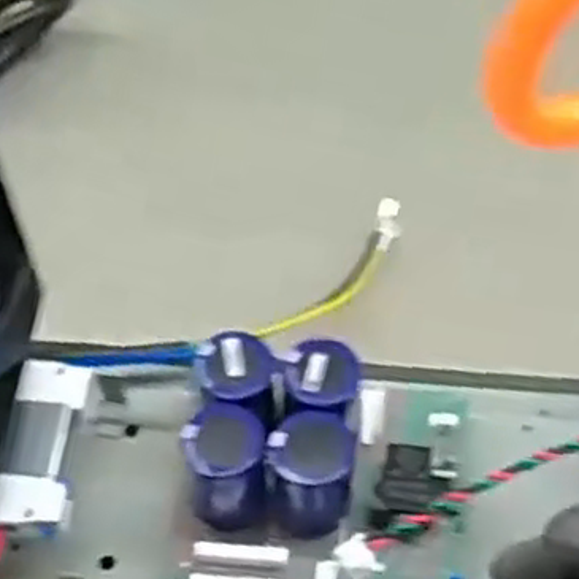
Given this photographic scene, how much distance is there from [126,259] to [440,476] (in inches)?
8.79

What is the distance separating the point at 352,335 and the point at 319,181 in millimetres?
103

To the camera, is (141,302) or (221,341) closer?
(221,341)

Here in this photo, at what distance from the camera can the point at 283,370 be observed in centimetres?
47.8

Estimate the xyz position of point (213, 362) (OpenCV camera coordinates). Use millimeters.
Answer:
(-32, 31, 481)

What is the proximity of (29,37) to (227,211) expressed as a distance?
0.555 ft

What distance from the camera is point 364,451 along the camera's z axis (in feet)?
1.663

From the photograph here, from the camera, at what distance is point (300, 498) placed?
18.34 inches

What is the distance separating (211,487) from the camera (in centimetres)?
48.6

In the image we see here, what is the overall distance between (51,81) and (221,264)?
150mm

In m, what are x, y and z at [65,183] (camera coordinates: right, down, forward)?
(-0.121, -0.056, 0.624)

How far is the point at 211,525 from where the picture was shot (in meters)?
0.490

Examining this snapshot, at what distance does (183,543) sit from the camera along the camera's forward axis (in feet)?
1.637

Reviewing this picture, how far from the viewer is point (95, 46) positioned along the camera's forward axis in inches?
27.44

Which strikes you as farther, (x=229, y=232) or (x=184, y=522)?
(x=229, y=232)

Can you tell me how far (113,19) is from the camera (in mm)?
714

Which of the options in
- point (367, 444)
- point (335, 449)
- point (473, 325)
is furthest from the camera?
point (473, 325)

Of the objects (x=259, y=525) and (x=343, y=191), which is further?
(x=343, y=191)

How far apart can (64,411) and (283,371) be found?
0.097m

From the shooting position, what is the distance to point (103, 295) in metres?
0.617

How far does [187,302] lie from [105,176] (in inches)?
3.21

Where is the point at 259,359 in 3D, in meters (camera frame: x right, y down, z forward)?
(-0.013, 0.030, 0.481)

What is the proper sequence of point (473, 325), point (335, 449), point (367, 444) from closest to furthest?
point (335, 449) < point (367, 444) < point (473, 325)
